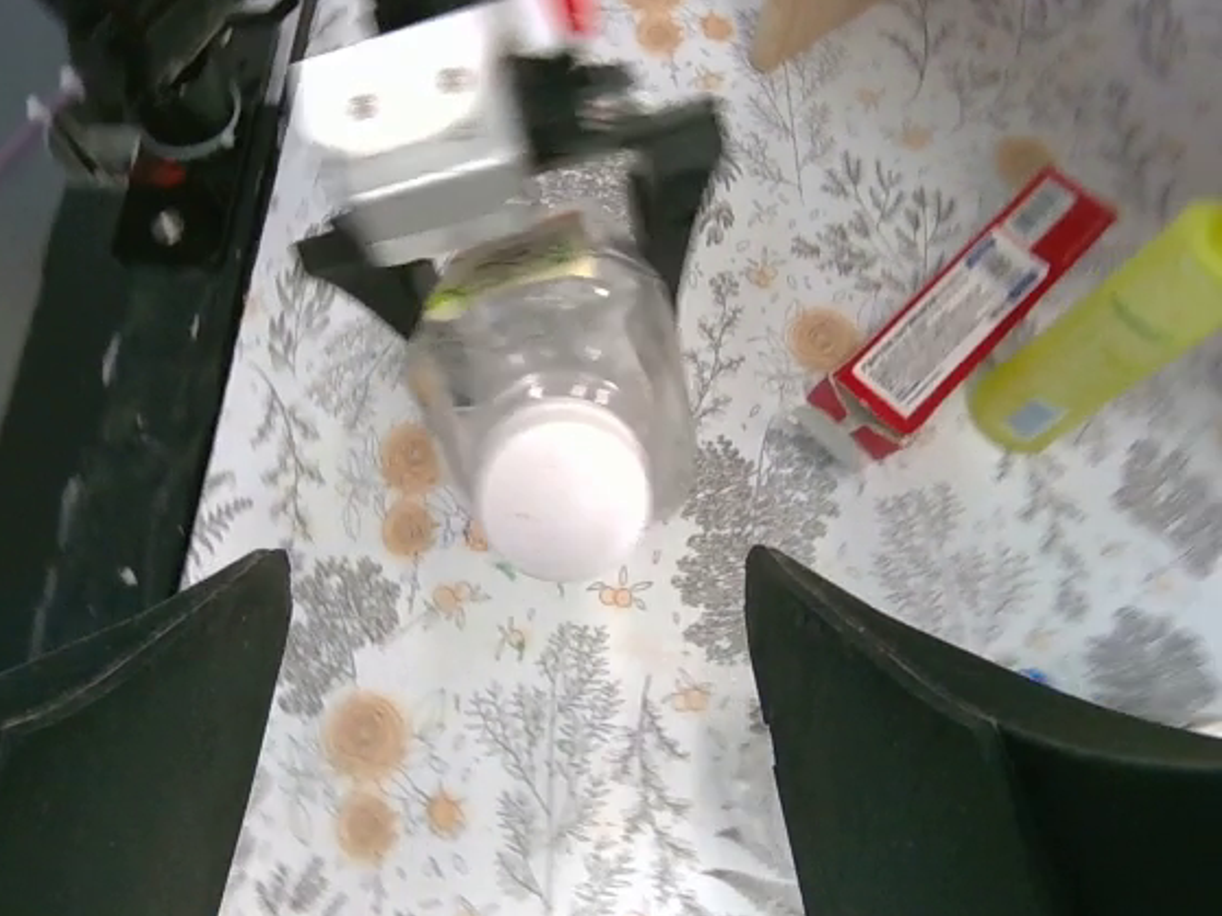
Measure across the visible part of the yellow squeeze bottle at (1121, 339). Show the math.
Actual size ≈ 4.2 cm
Opposite edges: (1087, 298), (1150, 374)
Size in pixels = sqrt((1150 - 1087)^2 + (374 - 298)^2) = 99 px
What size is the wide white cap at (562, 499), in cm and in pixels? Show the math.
Actual size ≈ 4.1 cm
Opposite edges: (562, 401), (562, 580)
Size in pixels = 580 - 401 = 179 px
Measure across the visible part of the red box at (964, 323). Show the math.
Actual size ≈ 4.7 cm
Opposite edges: (926, 285), (990, 350)
Size in pixels = sqrt((990 - 926)^2 + (350 - 285)^2) = 91 px
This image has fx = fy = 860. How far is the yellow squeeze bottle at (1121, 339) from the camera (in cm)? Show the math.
Distance = focal length * actual size / size in pixels = 860 * 4.2 / 99 = 36.5 cm
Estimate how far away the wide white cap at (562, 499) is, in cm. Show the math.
Distance = focal length * actual size / size in pixels = 860 * 4.1 / 179 = 19.7 cm
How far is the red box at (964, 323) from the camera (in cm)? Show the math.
Distance = focal length * actual size / size in pixels = 860 * 4.7 / 91 = 44.4 cm
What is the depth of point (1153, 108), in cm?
53.1
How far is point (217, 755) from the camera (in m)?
0.114
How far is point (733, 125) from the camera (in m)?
0.536
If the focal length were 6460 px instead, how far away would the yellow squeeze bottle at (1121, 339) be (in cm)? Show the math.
Distance = focal length * actual size / size in pixels = 6460 * 4.2 / 99 = 274.1 cm
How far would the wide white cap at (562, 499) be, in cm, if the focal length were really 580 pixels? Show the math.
Distance = focal length * actual size / size in pixels = 580 * 4.1 / 179 = 13.3 cm
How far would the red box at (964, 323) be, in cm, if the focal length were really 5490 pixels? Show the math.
Distance = focal length * actual size / size in pixels = 5490 * 4.7 / 91 = 283.5 cm
